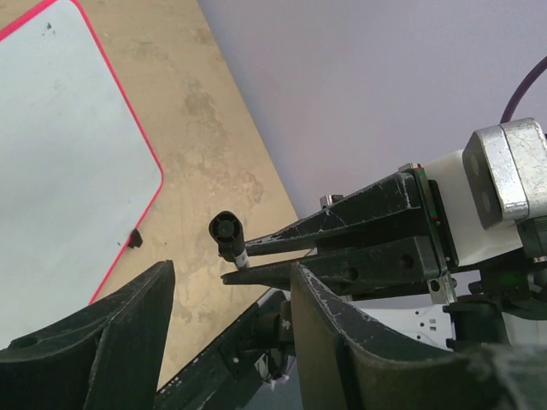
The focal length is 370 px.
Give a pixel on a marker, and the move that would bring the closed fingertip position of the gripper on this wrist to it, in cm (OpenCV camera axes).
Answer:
(228, 231), offset (0.1, -1.6, -1.3)

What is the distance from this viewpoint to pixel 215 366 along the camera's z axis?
0.61 meters

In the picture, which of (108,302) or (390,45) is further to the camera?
(390,45)

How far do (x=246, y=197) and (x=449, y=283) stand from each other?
0.60 m

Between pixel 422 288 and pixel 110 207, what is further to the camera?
pixel 110 207

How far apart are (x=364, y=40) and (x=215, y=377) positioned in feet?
2.17

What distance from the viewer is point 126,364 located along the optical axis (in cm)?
8.3

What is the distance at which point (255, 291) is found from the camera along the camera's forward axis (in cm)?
73.2

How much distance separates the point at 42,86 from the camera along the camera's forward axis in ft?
1.17

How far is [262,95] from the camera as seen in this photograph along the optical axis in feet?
2.80

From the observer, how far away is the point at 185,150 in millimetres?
693

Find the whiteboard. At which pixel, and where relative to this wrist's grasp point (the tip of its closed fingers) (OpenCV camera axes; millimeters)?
(11,171), offset (-236, -58, 190)

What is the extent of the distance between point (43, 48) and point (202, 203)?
14.98 inches

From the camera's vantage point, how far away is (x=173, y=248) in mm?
612

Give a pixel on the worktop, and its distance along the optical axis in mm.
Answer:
(215, 112), 786 mm

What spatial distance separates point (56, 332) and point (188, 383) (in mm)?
557

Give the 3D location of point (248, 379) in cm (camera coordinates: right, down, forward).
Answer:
(-4.6, 31.1, 64.7)

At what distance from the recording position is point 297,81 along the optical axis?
2.622 feet

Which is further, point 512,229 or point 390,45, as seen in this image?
point 390,45

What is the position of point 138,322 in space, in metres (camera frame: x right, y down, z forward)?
(-0.035, 0.030, 0.092)
